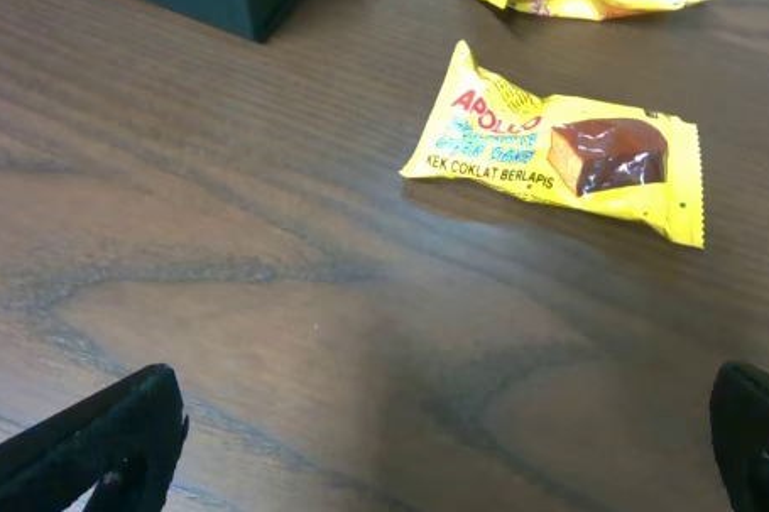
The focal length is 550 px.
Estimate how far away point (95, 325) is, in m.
0.17
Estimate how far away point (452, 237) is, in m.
0.20
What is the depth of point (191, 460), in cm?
15.5
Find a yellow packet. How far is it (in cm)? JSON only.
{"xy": [590, 156], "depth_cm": 19.5}
